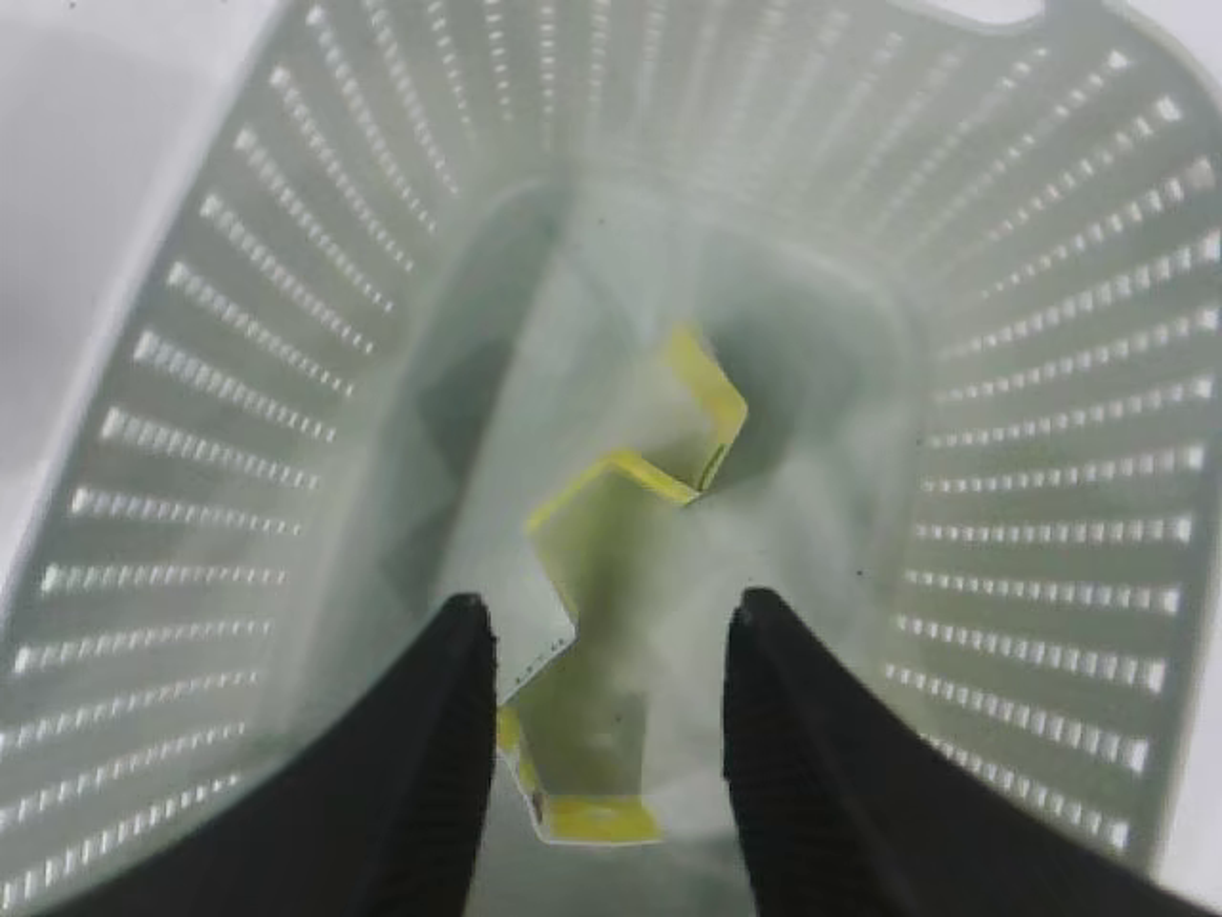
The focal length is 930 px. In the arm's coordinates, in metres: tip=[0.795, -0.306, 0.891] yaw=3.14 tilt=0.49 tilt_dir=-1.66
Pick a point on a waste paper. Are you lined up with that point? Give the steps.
Waste paper: at (619, 568)
Where the gripper would land: (579, 558)
Error right in the image ≈ 0.009 m
Error up in the image ≈ -0.002 m
Image right, in the arm's axes = (cos(yaw), sin(yaw)) = (cos(3.14), sin(3.14)) = (-1.000, 0.002)
Image up, in the arm's axes = (-sin(yaw), cos(yaw)) = (-0.002, -1.000)
Move = error right * image right + error up * image up = 0.009 * (-1.000, 0.002) + (-0.002) * (-0.002, -1.000) = (-0.009, 0.002) m
Target = tip + move = (0.795, -0.306) + (-0.009, 0.002) = (0.786, -0.304) m
Distance to move = sqrt((-0.009)^2 + 0.002^2) = 0.009 m
Lined up (within 0.02 m)? 0.009 < 0.02, so yes
